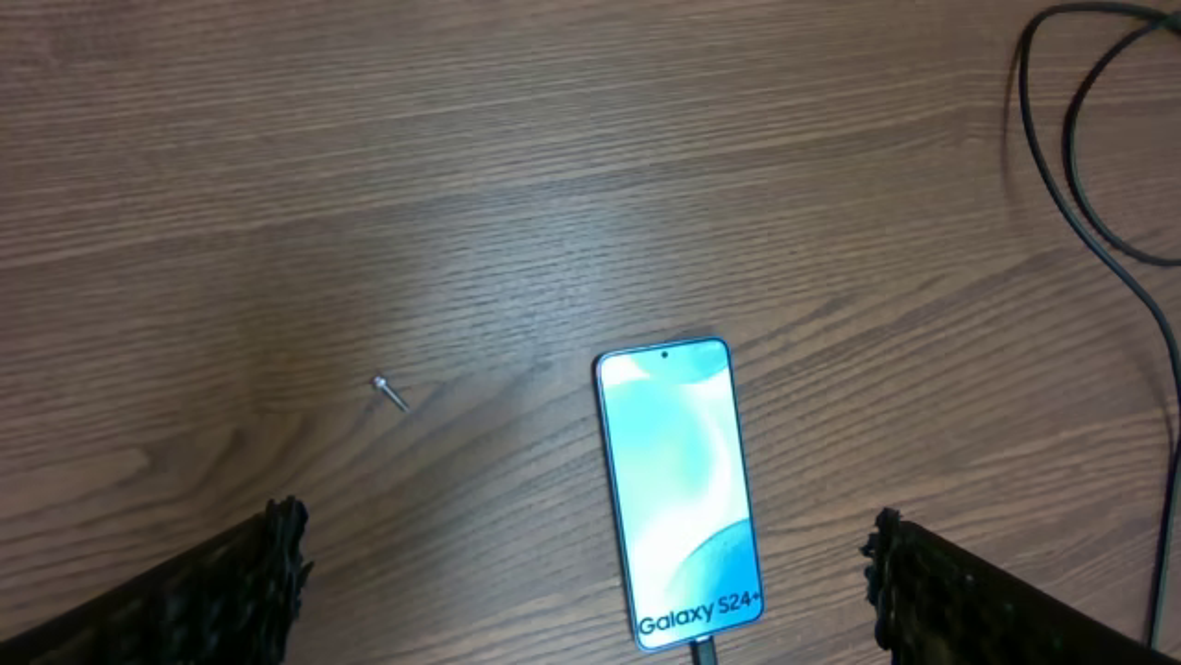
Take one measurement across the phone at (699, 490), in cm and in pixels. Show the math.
True size ≈ 7.4 cm
Opposite edges: (615, 502), (746, 484)
Size in pixels = √((746 − 615)² + (502 − 484)²) = 132 px
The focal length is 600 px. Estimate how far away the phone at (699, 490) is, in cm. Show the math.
Distance from the camera = focal length × true size ÷ size in pixels = 600 × 7.4 ÷ 132 = 33.6 cm
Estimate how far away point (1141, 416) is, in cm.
41.1
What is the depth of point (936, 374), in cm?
37.0
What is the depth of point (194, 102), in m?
0.274
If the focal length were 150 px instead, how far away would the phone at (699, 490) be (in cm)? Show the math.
Distance from the camera = focal length × true size ÷ size in pixels = 150 × 7.4 ÷ 132 = 8.4 cm
